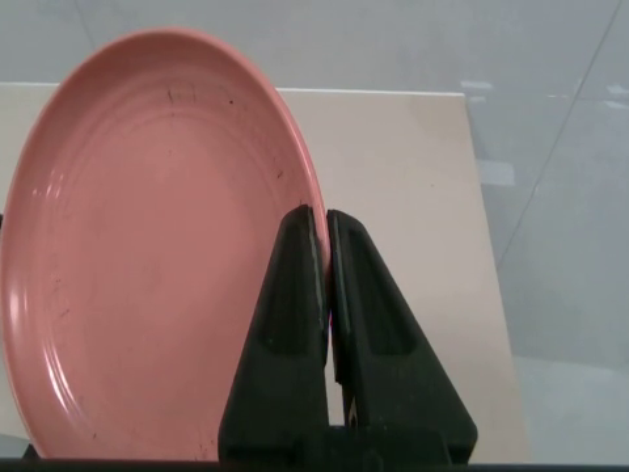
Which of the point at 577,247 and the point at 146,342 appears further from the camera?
the point at 577,247

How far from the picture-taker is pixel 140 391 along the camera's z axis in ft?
0.592

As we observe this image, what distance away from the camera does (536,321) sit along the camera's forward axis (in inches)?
38.83

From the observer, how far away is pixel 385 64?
608mm

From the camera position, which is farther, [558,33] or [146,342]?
[558,33]

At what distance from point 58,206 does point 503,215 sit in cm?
73.7

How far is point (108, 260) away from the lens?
0.197 metres

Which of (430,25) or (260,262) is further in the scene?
(430,25)

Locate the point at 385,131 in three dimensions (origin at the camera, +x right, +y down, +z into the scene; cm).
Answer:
(9.3, -13.8, 57.1)

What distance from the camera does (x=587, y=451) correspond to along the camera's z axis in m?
0.917

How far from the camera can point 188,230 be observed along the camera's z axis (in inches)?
6.94

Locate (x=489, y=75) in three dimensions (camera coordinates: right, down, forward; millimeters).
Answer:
(241, -223, 602)

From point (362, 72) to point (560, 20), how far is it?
25.0 centimetres

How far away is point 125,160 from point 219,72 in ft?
0.223

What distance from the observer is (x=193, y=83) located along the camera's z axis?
171 millimetres

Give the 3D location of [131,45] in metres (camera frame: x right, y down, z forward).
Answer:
(-0.076, -0.079, 0.171)

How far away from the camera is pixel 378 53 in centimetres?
59.6

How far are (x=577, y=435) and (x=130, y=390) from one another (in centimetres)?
105.1

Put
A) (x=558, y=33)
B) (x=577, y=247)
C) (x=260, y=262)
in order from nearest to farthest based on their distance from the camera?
(x=260, y=262), (x=558, y=33), (x=577, y=247)

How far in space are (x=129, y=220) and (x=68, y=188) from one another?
1.84 inches

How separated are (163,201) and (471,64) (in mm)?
543

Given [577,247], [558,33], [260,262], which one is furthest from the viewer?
[577,247]

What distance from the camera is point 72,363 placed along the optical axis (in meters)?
0.198
